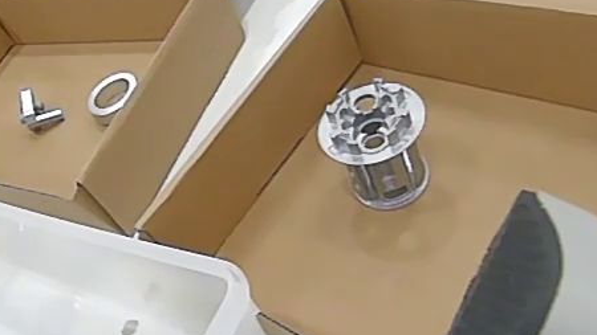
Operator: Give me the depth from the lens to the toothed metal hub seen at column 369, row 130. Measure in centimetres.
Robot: Approximately 33.2 cm.
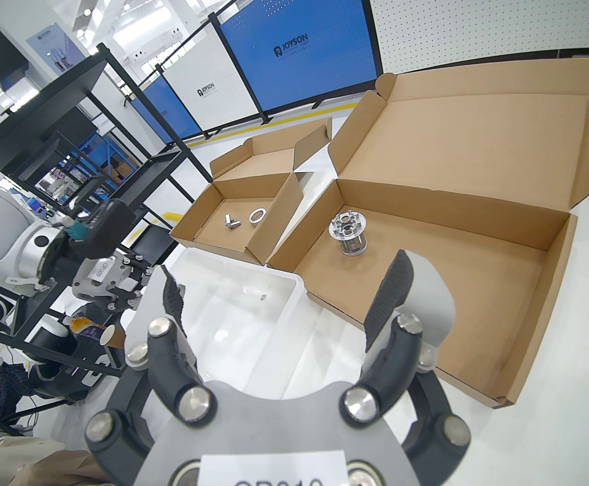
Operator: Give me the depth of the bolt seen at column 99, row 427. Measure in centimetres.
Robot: Approximately 5.6 cm.
